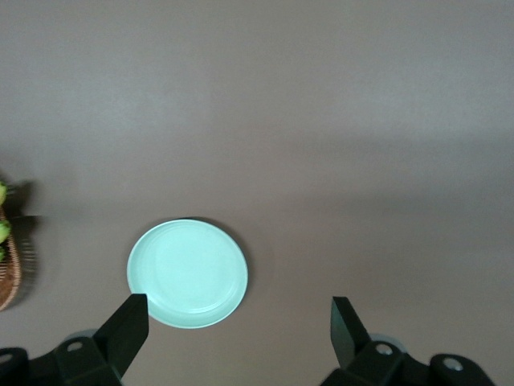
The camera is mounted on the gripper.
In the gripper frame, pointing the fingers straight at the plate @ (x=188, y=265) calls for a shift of 4 in to the left and 4 in down.
